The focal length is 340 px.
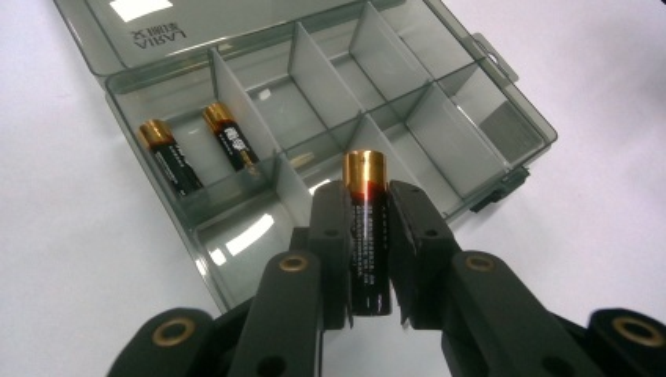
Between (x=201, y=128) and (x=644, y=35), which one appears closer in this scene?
(x=201, y=128)

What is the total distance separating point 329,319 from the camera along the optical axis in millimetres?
75

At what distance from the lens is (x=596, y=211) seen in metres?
0.236

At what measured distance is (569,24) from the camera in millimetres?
313

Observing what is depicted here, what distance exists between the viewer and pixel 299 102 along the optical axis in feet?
0.681

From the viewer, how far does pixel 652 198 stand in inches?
9.98

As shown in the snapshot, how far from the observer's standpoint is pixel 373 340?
16.9 centimetres

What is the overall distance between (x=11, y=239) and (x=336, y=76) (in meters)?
0.165

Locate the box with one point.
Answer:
(330, 118)

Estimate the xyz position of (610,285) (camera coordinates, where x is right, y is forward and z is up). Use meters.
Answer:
(0.176, 0.215, -0.061)

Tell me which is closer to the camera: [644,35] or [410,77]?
[410,77]

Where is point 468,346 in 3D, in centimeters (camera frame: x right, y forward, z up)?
(2.5, 6.2, -2.9)

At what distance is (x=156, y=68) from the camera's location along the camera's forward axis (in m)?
0.151

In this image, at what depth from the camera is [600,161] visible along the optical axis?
255mm

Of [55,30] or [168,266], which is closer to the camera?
[168,266]

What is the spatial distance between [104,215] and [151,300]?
47mm

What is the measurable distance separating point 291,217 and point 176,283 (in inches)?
2.45

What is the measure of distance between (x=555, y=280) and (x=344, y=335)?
0.137m
